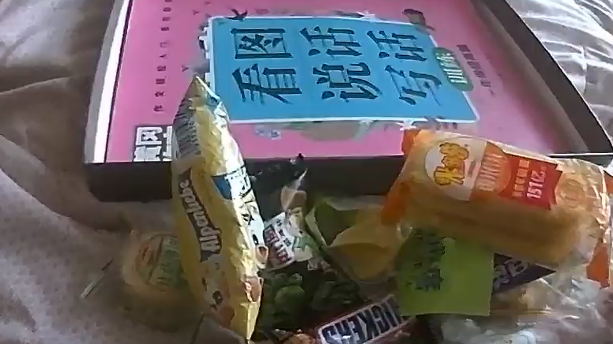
**Using a camera frame where z increases straight out from the lens, is the z value of the pink book smaller than that of the orange cake packet at x=503, y=196?**
no

**After a quarter turn clockwise of the image, which of the green packet at x=448, y=278 or the pink book lies closer to the left edge?**
the green packet

**If pixels are streamed from the bottom row upward, does the green packet at x=448, y=278 arrive before the orange cake packet at x=503, y=196?**
yes

**If the pink book is tapped gently on its left side as the camera sees it, so it shifts a bit, are the orange cake packet at x=503, y=196 and the pink book further apart or closer together afterwards?**
closer together

